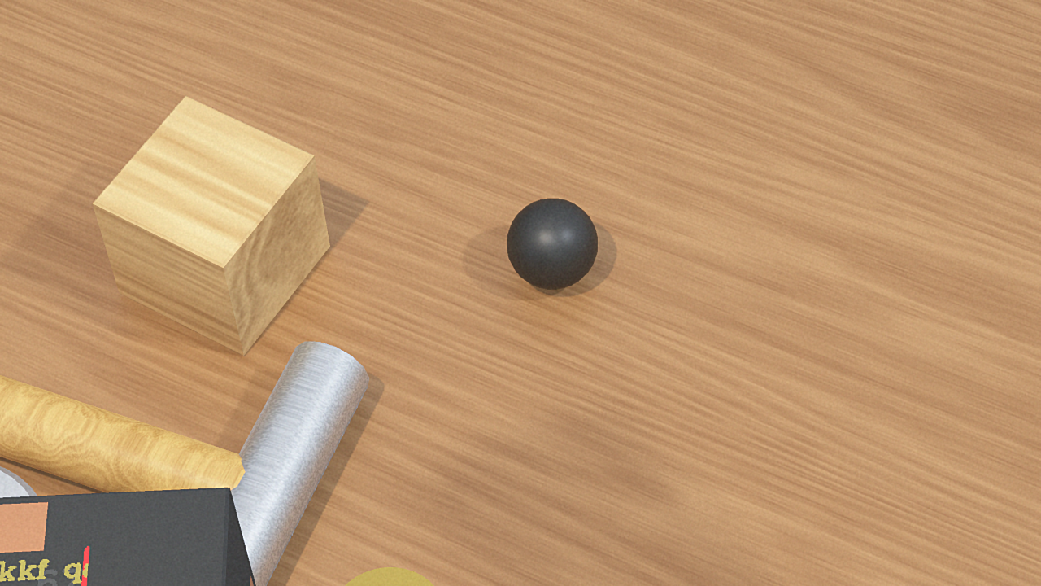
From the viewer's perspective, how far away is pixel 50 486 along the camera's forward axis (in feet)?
2.616

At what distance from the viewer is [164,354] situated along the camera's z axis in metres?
0.825

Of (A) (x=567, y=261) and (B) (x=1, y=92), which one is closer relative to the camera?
(A) (x=567, y=261)

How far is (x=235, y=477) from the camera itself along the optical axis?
2.516 ft

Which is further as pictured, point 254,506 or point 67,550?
point 254,506

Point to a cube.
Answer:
(214, 224)

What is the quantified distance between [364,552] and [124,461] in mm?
81

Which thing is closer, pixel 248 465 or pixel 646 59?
pixel 248 465

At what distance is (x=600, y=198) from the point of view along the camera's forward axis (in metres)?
0.856

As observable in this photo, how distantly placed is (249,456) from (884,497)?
203mm

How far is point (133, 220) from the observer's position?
2.600 feet

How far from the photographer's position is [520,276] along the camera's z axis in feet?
2.708

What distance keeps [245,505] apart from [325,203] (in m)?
0.141

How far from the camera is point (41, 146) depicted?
0.879 metres

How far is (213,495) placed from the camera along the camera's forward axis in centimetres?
57.5

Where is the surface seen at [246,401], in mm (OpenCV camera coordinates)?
(-91, 36, 813)

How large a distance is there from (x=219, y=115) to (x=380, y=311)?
8.5cm

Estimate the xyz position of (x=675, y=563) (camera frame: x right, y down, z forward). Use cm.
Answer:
(4.9, 8.5, 77.2)
